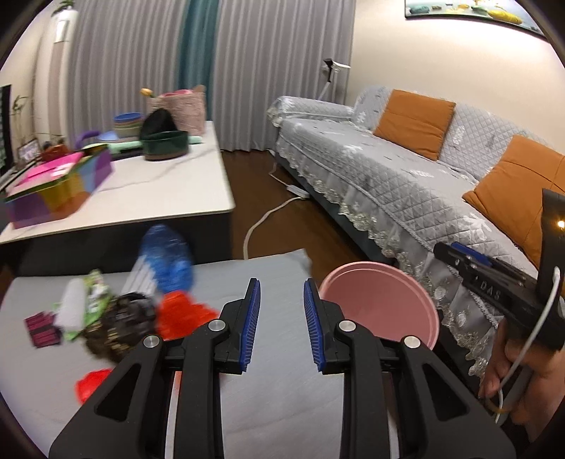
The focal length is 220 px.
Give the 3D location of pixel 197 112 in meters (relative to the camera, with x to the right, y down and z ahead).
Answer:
(-0.321, -0.444, 0.688)

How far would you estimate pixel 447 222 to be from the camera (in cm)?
45.1

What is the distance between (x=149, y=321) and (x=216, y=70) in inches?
81.69

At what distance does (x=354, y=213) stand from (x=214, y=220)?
2.092 ft

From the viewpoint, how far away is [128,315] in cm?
20.2

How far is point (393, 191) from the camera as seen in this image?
2.071 ft

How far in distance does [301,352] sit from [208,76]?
213.0cm

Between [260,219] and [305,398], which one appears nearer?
[305,398]

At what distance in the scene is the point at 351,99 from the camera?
1899mm

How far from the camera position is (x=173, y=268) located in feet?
0.930

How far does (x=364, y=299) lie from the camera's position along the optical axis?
0.475m

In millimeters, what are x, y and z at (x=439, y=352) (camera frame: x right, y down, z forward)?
(474, 370, 450)

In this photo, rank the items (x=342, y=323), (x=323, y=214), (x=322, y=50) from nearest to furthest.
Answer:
(x=342, y=323) → (x=323, y=214) → (x=322, y=50)

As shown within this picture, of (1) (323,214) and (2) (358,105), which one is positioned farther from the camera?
(2) (358,105)

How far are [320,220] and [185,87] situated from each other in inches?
63.89

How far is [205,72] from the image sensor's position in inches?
58.33

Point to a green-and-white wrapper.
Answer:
(93, 305)

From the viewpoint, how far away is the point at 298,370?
0.219 meters

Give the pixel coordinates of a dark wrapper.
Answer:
[119, 324]
